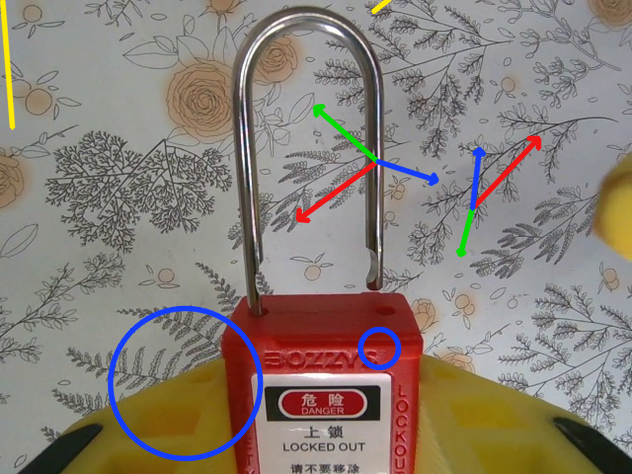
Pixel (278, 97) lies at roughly twenty centimetres from the camera.
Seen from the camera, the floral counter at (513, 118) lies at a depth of twenty-three centimetres.
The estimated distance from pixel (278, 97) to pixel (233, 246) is eight centimetres.
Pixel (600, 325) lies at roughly twenty-three centimetres from the camera.
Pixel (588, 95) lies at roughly twenty-four centimetres from the camera.
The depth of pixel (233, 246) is twenty centimetres.
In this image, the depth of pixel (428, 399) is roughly seven centimetres.
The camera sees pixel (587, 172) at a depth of twenty-three centimetres.
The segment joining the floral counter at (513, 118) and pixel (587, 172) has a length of six centimetres.
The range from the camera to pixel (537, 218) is twenty-three centimetres.
